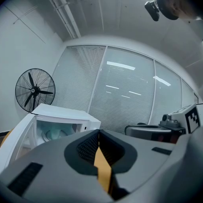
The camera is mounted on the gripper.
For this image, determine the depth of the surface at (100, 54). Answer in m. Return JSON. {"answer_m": 1.044}
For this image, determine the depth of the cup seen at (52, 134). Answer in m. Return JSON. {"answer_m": 0.353}
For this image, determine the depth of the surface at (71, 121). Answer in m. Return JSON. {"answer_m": 0.325}
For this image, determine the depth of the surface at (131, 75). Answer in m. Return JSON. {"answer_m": 0.966}
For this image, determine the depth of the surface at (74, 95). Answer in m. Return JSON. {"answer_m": 1.018}
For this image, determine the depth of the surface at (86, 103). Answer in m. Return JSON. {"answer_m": 0.990}
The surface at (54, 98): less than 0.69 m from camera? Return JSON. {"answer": false}
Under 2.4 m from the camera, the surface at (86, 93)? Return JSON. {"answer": true}
